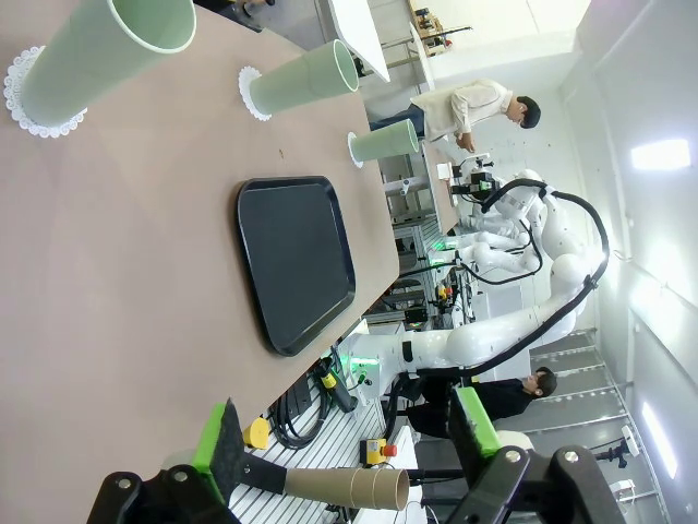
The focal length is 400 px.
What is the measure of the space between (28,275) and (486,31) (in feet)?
16.567

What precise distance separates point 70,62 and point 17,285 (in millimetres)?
174

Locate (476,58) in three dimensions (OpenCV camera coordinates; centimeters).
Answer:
(125.2, -200.1, 334.4)

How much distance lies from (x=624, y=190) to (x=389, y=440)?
3837mm

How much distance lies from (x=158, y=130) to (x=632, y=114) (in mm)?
4037

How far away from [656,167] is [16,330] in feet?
13.076

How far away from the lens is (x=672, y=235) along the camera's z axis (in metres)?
2.607

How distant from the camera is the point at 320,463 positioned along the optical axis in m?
0.879

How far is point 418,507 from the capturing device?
129.3 cm

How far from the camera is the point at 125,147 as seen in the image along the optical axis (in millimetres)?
354

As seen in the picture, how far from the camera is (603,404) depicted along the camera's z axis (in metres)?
3.627

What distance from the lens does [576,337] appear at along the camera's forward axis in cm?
513.2

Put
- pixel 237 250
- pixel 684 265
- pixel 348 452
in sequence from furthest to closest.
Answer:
pixel 684 265 > pixel 348 452 > pixel 237 250

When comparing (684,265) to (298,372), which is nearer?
(298,372)

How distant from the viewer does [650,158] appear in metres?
2.733

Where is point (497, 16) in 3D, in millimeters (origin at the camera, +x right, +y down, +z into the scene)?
(1804, -2961, 3840)

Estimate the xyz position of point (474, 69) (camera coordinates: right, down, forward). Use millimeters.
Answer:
(1242, -1896, 3388)

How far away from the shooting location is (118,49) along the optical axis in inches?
7.62

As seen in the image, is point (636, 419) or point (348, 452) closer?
point (348, 452)

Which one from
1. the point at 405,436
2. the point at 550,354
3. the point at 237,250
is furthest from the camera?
the point at 550,354

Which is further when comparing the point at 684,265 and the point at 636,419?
the point at 636,419

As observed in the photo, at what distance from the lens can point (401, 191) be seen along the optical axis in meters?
2.630

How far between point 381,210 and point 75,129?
899 mm
